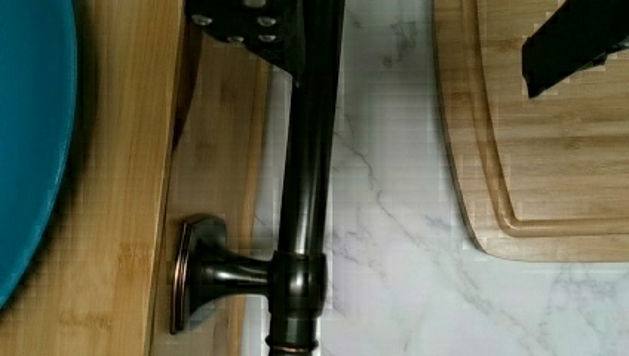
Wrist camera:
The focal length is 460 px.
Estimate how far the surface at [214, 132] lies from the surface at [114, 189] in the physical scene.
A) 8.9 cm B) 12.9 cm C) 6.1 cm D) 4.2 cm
C)

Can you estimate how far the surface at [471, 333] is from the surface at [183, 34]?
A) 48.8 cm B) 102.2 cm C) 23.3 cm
C)

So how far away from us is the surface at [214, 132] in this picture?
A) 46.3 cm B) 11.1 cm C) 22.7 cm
C)

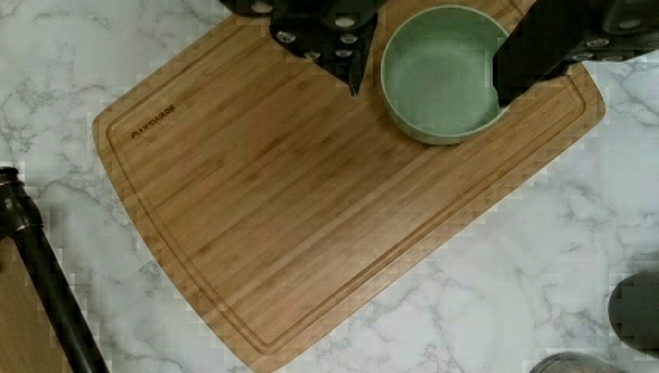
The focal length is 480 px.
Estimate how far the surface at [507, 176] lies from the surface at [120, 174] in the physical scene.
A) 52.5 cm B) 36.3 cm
B)

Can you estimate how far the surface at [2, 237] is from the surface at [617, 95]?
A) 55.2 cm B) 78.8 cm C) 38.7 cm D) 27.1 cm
A)

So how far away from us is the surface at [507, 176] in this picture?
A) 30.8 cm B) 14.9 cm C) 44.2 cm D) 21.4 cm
C)

